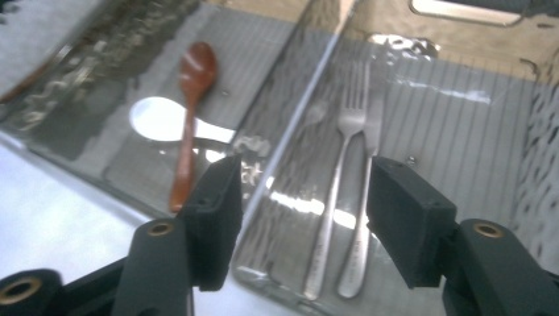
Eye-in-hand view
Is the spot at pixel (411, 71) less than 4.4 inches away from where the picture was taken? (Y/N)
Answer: N
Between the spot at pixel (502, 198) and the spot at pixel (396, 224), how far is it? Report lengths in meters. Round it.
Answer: Roughly 0.18 meters.
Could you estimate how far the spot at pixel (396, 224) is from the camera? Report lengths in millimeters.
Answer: Its depth is about 82 millimeters.
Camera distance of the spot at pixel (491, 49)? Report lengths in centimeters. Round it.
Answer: 25 centimeters or so.
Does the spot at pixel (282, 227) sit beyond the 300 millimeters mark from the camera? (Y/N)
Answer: N
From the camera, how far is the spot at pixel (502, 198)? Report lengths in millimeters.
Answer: That's 209 millimeters.
